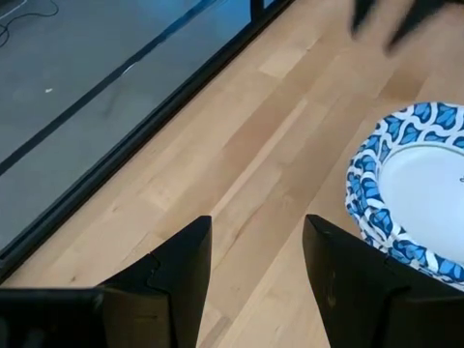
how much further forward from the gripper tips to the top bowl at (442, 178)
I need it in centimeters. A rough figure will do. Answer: around 21 centimeters
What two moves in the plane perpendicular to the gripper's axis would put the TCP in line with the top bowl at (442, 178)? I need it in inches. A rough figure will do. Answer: right: 8 inches, down: 2 inches
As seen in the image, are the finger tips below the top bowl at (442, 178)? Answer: yes
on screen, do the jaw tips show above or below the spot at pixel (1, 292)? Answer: above
